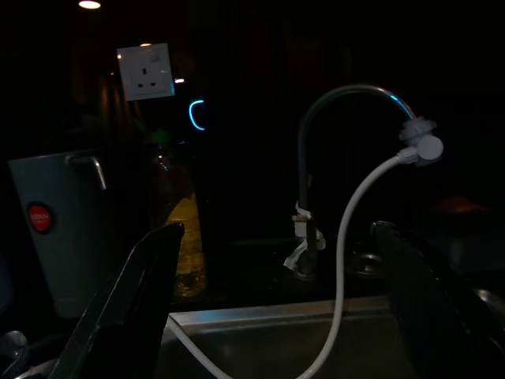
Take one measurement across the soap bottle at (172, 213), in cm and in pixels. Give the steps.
Physical size ~ 7.4 cm
Edges: (150, 216), (197, 211)
Apparent size = sqrt((197 - 150)**2 + (216 - 211)**2) = 47 px
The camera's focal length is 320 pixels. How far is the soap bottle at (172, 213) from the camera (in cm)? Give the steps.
Depth = focal length * physical size / apparent size = 320 * 7.4 / 47 = 50.4 cm
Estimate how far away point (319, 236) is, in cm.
46.5
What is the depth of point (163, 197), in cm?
47.9
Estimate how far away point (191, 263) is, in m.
0.502
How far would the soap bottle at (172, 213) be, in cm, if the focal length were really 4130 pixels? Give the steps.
Depth = focal length * physical size / apparent size = 4130 * 7.4 / 47 = 650.3 cm
